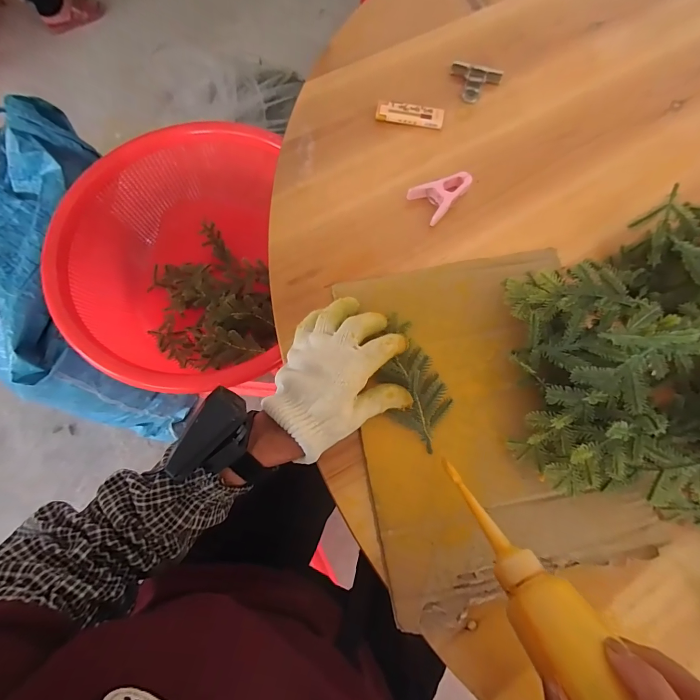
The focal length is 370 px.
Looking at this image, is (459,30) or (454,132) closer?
(454,132)

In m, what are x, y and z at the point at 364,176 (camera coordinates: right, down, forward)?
(0.016, -0.197, 0.417)

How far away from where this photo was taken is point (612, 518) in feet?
1.022

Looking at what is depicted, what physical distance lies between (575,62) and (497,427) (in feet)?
1.582

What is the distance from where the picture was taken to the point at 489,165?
0.426 meters

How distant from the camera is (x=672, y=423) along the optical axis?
323mm

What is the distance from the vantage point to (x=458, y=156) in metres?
0.431

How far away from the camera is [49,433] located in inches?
39.41

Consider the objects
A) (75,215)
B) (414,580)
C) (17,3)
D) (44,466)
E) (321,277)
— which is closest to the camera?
(414,580)

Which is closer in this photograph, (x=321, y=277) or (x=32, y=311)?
(x=321, y=277)

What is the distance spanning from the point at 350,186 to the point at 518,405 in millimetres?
289

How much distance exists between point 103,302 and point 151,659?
547 millimetres

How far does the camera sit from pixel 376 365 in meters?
0.302

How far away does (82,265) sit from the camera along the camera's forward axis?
586 mm

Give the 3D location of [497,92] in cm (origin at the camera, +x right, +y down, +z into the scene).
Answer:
(18.3, -32.1, 45.7)

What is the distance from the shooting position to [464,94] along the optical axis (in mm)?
451

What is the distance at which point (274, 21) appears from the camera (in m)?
1.582

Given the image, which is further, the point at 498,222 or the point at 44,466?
the point at 44,466

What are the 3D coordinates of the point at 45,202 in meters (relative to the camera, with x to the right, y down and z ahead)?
(-0.517, -0.250, 0.620)

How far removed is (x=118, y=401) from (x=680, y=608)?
36.75 inches

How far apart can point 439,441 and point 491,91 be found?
1.429ft

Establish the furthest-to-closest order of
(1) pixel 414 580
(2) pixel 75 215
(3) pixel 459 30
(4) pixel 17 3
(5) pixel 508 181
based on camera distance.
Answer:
(4) pixel 17 3
(2) pixel 75 215
(3) pixel 459 30
(5) pixel 508 181
(1) pixel 414 580

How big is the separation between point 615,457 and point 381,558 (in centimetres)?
20.2
